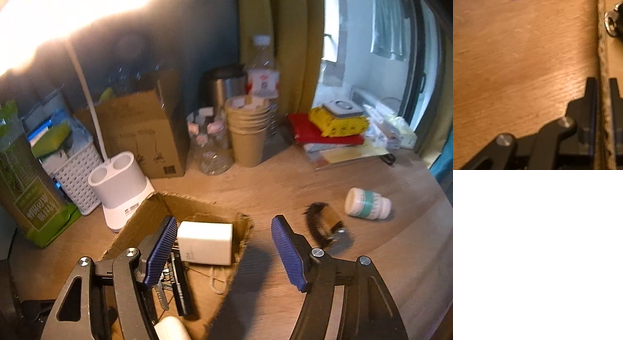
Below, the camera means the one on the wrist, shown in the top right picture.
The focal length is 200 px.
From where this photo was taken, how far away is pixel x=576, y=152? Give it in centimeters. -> 7.5
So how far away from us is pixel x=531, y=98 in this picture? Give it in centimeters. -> 14.4
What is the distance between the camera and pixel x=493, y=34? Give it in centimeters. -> 17.3
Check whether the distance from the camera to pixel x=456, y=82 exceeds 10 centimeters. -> yes
